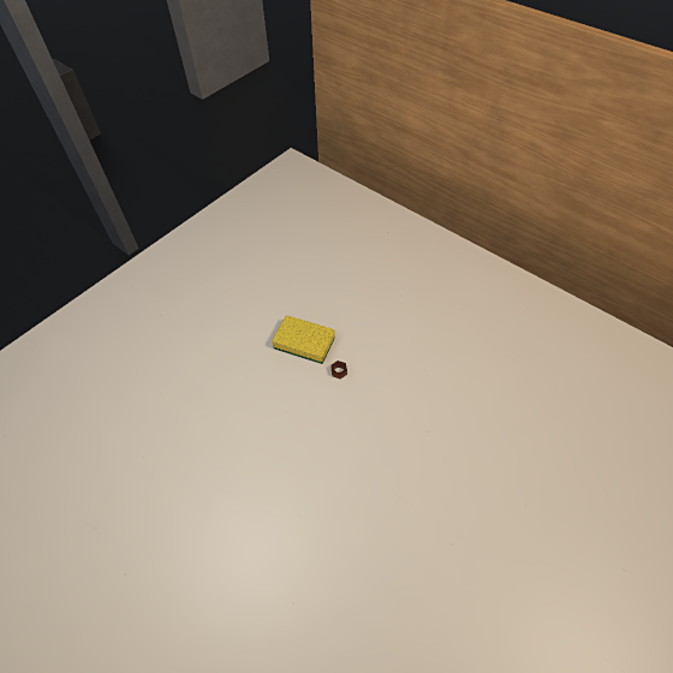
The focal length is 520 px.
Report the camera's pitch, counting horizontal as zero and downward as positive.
55°
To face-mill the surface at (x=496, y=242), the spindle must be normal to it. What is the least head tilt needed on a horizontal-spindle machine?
0°
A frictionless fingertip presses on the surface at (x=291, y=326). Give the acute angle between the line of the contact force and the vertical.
0°
